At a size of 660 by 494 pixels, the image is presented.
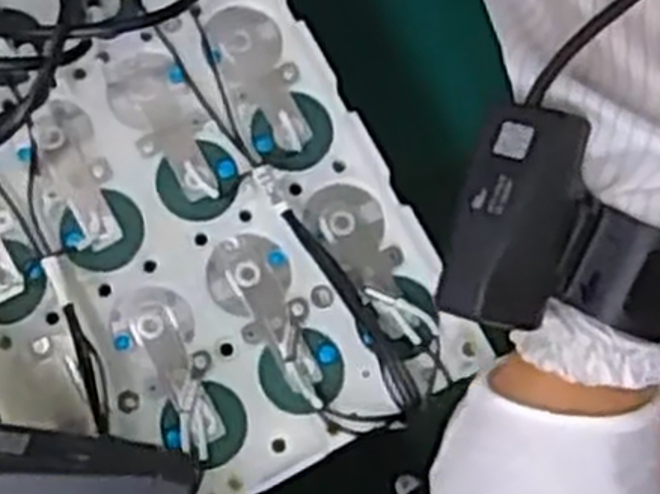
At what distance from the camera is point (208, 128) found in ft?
1.481

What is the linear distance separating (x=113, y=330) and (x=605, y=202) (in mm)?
191

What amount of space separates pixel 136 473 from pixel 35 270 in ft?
0.457

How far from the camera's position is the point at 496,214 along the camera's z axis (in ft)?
1.167

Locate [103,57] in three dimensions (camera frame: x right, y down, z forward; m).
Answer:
(-0.092, -0.077, 0.455)

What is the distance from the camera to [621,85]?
361 mm

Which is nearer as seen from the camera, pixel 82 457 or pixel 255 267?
pixel 82 457

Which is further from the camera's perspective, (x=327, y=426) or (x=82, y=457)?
(x=327, y=426)

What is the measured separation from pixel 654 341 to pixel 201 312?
16.9cm

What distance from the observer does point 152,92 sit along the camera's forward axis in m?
0.455

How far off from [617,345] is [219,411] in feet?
0.494

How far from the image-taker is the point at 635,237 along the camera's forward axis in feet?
1.221

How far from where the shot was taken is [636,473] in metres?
0.398

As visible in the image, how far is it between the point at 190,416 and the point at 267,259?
0.068 metres

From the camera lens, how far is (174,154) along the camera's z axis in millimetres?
450

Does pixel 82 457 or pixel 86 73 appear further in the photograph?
pixel 86 73

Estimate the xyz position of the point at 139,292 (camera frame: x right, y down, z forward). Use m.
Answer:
(-0.074, 0.018, 0.442)

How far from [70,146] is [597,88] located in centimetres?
20.7

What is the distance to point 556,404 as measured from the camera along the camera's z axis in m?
0.389

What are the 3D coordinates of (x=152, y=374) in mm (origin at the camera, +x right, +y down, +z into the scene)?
(-68, 49, 437)

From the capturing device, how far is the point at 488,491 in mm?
398
